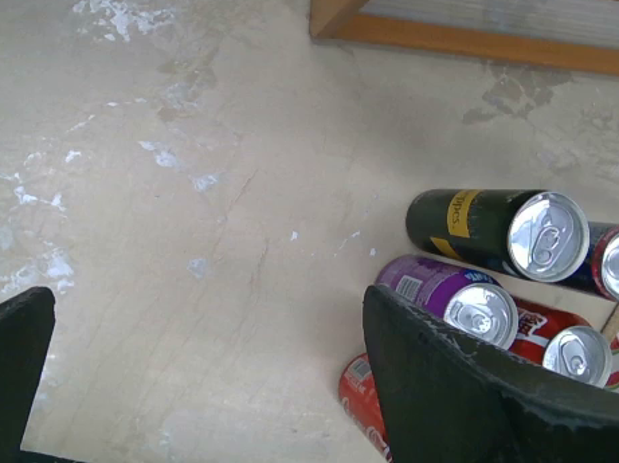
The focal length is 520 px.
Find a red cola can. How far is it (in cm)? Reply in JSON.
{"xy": [559, 340], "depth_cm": 35.4}
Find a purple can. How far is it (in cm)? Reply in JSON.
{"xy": [461, 295], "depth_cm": 34.5}
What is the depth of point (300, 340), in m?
0.446
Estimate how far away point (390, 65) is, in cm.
44.7
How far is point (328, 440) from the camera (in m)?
0.453
